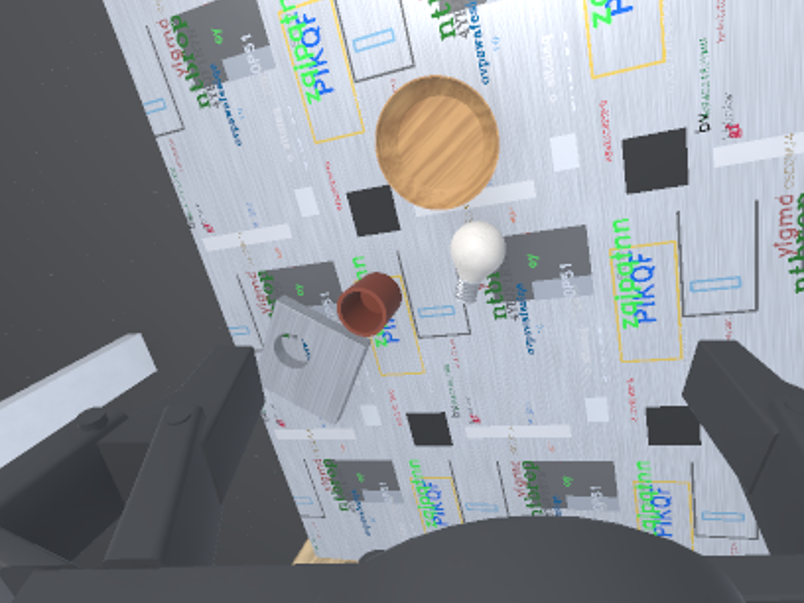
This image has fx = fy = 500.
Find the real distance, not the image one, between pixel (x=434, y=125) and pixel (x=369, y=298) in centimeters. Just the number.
14
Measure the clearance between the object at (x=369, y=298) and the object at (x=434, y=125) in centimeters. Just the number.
7
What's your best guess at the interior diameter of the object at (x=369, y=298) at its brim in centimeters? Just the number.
3
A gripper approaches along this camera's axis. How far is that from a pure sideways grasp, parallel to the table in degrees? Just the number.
60
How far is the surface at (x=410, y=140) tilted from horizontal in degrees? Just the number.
0
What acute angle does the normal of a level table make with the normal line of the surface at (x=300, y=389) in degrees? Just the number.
0
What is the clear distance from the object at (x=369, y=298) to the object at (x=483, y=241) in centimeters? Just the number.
5
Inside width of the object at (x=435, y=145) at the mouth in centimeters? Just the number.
8
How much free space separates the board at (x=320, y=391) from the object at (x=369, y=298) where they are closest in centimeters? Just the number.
2
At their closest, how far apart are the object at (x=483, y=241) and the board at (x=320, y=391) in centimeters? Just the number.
9
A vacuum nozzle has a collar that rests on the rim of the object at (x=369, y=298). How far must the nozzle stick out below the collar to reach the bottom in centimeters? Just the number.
3
